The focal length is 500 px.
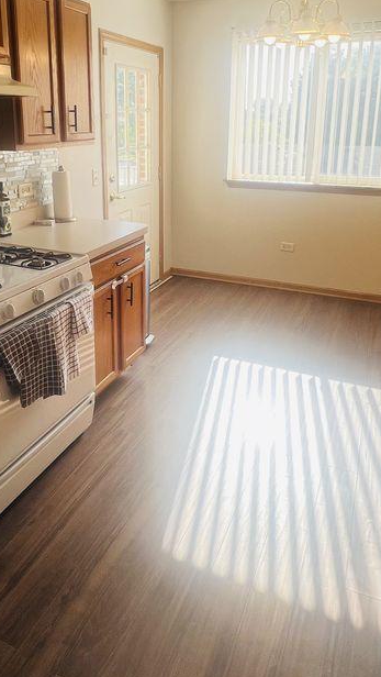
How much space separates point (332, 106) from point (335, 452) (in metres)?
2.93

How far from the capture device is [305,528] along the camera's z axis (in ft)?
7.44

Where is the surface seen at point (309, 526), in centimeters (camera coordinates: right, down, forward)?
(47, 73, 227)

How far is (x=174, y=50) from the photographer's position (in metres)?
4.42

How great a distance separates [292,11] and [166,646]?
452 cm

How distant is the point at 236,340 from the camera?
152 inches

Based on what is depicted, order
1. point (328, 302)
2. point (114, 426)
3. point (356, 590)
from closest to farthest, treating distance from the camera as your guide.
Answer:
point (356, 590) → point (114, 426) → point (328, 302)

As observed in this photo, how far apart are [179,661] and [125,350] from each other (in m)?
1.70

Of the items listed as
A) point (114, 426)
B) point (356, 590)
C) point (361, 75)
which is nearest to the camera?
point (356, 590)

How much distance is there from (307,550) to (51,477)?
1153 millimetres

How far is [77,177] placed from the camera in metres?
3.35

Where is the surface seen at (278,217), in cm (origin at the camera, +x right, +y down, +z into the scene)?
(83, -117, 468)

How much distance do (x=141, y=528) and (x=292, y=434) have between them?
0.98 m

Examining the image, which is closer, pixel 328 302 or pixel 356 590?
pixel 356 590

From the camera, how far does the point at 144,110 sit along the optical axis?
4137mm

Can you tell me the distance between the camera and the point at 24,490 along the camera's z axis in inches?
93.9

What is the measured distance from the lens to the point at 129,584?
2.00 metres

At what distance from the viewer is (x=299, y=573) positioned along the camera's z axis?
208 cm

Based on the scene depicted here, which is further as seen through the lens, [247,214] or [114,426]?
[247,214]

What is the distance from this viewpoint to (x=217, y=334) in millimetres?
3947

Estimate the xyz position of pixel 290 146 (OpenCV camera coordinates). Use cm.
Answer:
(92, -176, 440)

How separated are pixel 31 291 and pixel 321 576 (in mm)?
1530

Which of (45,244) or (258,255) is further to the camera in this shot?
(258,255)
